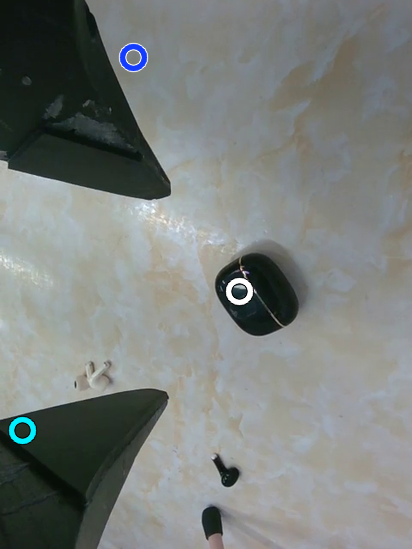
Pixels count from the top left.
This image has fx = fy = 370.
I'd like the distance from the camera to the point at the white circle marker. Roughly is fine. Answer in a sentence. The camera is 0.23 m from the point at the white circle marker.
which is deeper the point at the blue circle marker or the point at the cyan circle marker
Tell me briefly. The point at the blue circle marker, by depth.
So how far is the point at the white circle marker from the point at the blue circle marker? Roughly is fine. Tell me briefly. roughly 0.15 m
